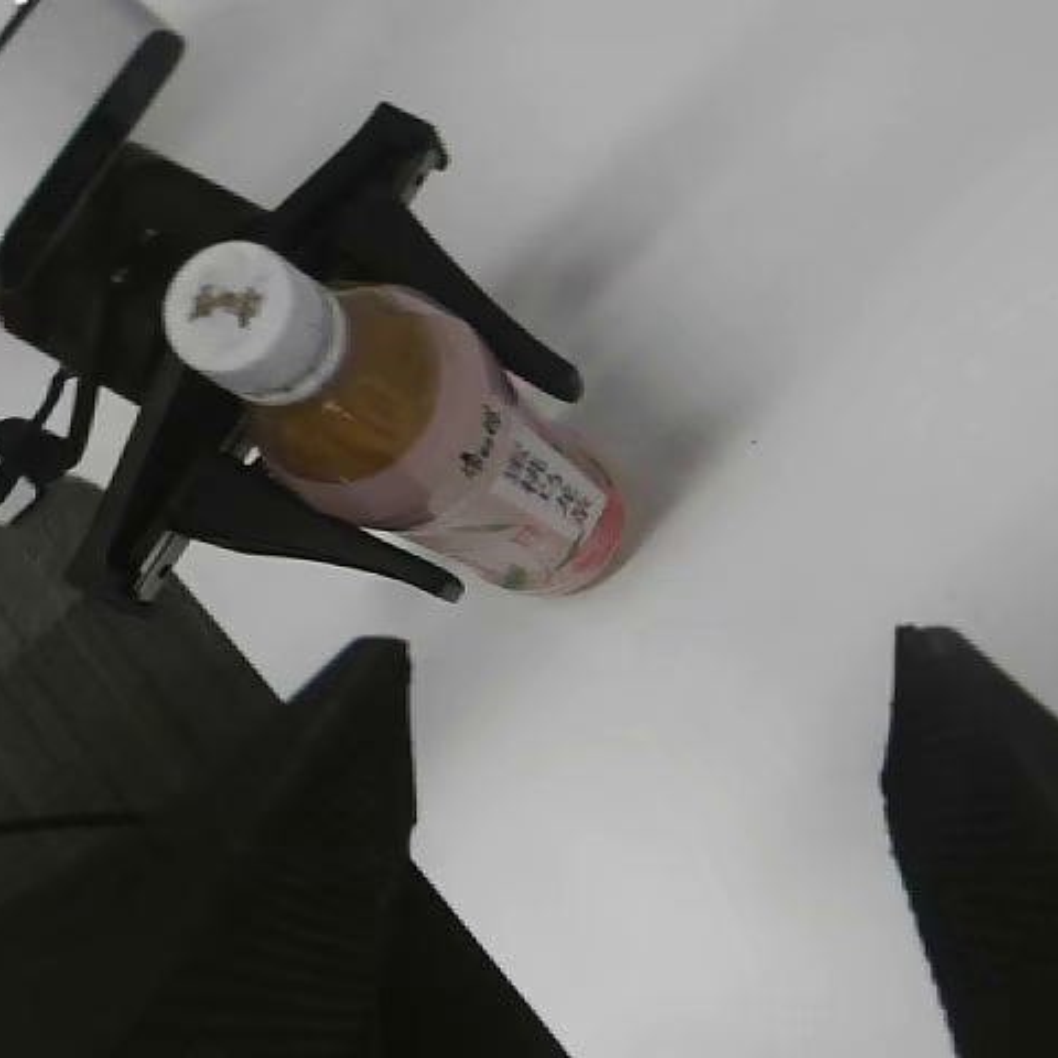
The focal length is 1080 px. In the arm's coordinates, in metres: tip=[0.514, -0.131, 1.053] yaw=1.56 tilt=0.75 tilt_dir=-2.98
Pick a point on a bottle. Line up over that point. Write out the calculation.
Bottle: pixel (448, 452)
Where the gripper would land: (764, 796)
Offset right in the image ~ -0.068 m
Offset up in the image ~ 0.078 m
Image right, in the arm's axes = (cos(yaw), sin(yaw)) = (cos(1.56), sin(1.56)) = (0.011, 1.000)
Image up, in the arm's axes = (-sin(yaw), cos(yaw)) = (-1.000, 0.011)
Move = offset right * image right + offset up * image up = -0.068 * (0.011, 1.000) + 0.078 * (-1.000, 0.011) = (-0.079, -0.067) m
Target = tip + move = (0.514, -0.131) + (-0.079, -0.067) = (0.435, -0.198) m
Distance to move = sqrt((-0.079)**2 + (-0.067)**2) = 0.104 m
Lined up before the move (within 0.02 m)? 0.104 >= 0.02, so no
